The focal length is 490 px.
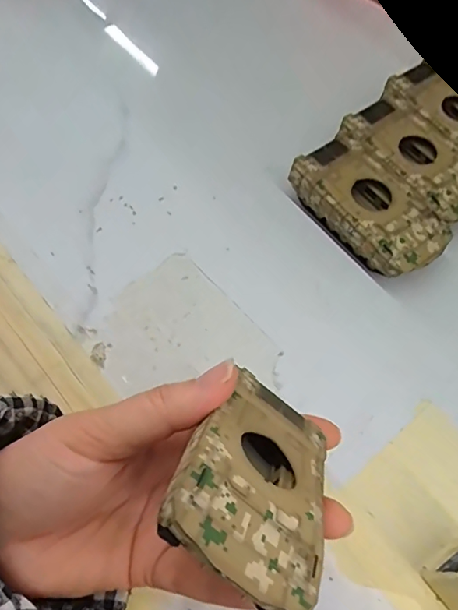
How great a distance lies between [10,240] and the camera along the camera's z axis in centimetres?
29.5

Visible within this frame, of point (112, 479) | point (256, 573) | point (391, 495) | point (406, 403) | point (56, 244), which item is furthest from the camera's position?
point (56, 244)

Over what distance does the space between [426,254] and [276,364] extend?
109 millimetres

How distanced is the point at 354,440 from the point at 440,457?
4.7cm

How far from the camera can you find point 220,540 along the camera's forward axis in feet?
0.396

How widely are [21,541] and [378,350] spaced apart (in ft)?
0.699

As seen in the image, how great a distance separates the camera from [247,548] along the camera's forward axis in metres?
0.124

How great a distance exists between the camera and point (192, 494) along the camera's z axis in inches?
4.96

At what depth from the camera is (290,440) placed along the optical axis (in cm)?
18.3

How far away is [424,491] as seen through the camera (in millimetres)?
249

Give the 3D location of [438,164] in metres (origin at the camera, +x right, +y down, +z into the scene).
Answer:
(0.128, -0.082, 0.336)

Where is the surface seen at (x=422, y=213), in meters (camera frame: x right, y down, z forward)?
(0.113, -0.051, 0.315)

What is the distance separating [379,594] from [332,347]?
131 millimetres

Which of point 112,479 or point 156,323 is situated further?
point 156,323

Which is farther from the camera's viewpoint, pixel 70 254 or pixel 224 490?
pixel 70 254

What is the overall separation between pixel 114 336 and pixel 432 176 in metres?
0.216

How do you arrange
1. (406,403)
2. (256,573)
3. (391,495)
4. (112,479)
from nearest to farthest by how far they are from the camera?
(256,573)
(112,479)
(391,495)
(406,403)

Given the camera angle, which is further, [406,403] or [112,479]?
[406,403]

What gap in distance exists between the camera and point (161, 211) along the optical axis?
325 mm

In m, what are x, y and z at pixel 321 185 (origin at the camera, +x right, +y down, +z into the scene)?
(0.053, -0.067, 0.316)

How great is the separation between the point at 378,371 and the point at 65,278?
0.187m

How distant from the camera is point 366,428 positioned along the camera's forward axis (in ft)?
0.860

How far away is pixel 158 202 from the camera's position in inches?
12.92
